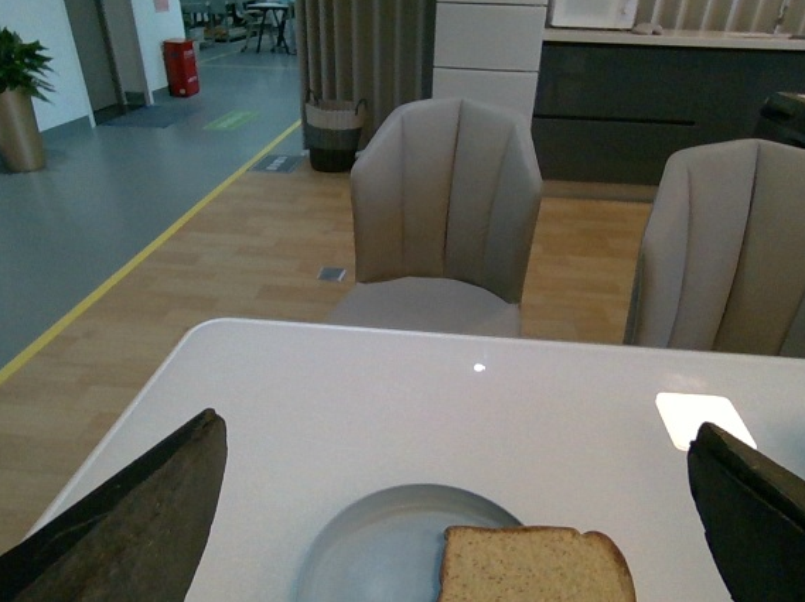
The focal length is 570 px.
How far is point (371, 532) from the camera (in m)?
0.504
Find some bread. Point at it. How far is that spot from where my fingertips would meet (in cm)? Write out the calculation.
Where the fingertips would meet: at (453, 434), depth ≈ 10.2 cm
Bread: at (525, 587), depth ≈ 43.7 cm
Forward = object depth - fingertip depth = 43.7 - 10.2 = 33.5 cm
Right of the fingertips ≈ 8.6 cm
Down from the fingertips ≈ 19.0 cm
Total distance = sqrt(forward^2 + right^2 + down^2) = sqrt(33.5^2 + 8.6^2 + 19.0^2) = 39.5 cm
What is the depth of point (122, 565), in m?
0.069
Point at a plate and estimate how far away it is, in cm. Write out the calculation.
Location: (368, 584)
Edge pixels: (331, 521), (435, 601)
Size in the image = sqrt((435 - 331)^2 + (601 - 521)^2) = 131 px
Physical size ≈ 11.3 cm
Distance = focal length * physical size / size in the image = 570 * 11.3 / 131 = 49.2 cm
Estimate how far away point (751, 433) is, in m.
0.634
